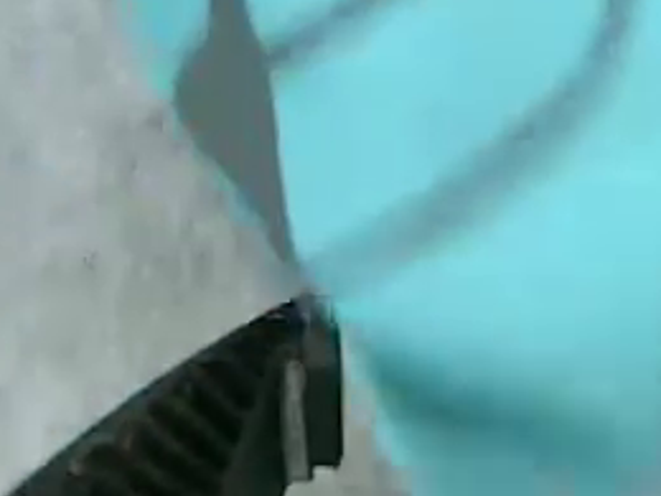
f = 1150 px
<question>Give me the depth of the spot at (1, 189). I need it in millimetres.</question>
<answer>181 mm.</answer>
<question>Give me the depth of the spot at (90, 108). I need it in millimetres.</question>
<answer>177 mm.</answer>
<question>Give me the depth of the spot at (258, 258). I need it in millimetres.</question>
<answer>181 mm.</answer>
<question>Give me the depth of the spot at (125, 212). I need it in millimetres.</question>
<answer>180 mm.</answer>
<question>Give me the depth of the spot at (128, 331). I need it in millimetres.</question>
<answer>185 mm.</answer>
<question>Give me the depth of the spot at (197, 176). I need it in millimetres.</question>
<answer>178 mm.</answer>
